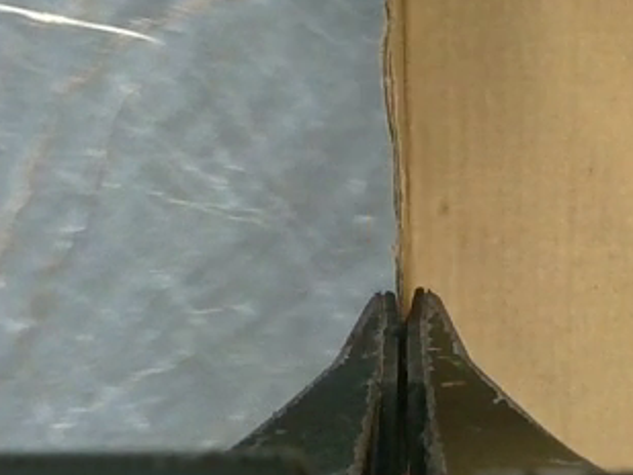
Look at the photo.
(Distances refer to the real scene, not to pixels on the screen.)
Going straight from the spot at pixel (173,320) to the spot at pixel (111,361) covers 3 cm.
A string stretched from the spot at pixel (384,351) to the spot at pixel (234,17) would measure 13 cm.
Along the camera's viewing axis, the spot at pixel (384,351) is 11 cm out.
